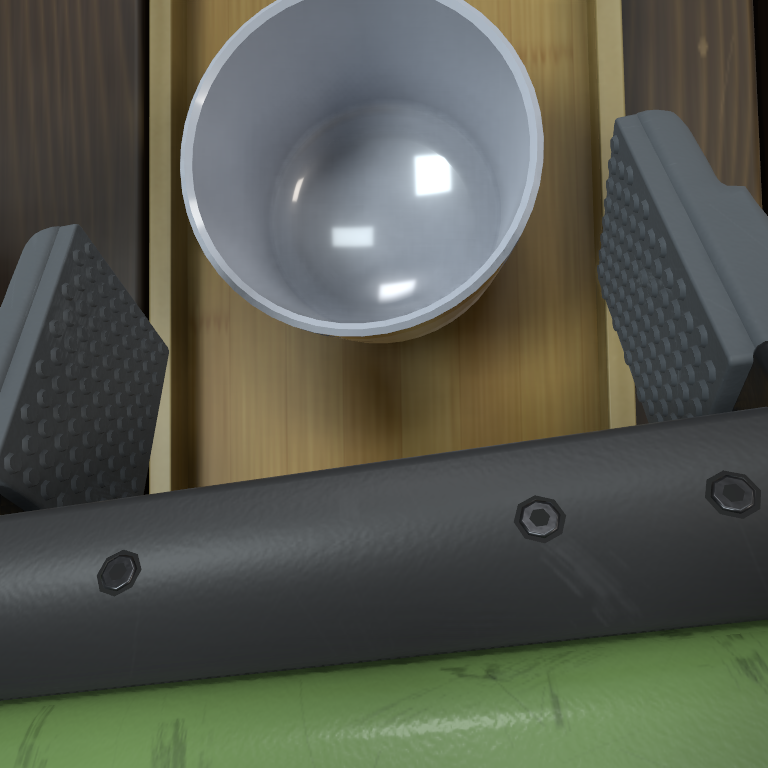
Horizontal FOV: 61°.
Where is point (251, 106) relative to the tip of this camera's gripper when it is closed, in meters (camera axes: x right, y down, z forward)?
(-0.030, -0.049, 0.048)

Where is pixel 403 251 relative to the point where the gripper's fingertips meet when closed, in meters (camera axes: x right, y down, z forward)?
(0.012, -0.016, 0.080)

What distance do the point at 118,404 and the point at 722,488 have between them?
0.336 ft

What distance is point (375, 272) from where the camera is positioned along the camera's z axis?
20.9 cm

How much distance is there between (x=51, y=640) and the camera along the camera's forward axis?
65mm

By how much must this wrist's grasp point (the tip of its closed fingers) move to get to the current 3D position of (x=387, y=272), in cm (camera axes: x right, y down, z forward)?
(0.6, -0.9, 8.0)

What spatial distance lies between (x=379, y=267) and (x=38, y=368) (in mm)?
125

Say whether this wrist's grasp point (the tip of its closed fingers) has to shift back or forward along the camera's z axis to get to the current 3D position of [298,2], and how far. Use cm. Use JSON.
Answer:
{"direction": "forward", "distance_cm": 2.8}

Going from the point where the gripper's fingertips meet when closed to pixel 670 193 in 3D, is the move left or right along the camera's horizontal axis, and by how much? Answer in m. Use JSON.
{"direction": "right", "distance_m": 0.047}

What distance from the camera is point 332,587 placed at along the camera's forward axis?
63mm

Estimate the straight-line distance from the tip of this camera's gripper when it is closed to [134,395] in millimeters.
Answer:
52

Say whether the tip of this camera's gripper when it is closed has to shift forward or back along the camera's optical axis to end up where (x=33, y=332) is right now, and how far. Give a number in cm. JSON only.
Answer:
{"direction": "back", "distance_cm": 2.5}

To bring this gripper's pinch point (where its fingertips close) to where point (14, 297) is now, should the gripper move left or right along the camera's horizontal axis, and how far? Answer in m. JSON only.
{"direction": "left", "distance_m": 0.056}

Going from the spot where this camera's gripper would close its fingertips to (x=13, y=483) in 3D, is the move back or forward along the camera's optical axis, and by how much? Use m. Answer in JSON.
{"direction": "back", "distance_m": 0.037}

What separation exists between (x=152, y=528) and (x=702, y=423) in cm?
5.8

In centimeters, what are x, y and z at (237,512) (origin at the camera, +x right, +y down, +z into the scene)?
(-1.6, 1.4, 6.9)

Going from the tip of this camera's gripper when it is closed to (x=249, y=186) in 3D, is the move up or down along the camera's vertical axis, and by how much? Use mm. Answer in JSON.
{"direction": "up", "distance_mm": 31}

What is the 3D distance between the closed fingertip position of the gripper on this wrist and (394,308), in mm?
80

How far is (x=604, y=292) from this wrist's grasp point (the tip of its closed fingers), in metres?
0.050

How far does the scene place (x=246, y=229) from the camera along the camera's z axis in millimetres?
187
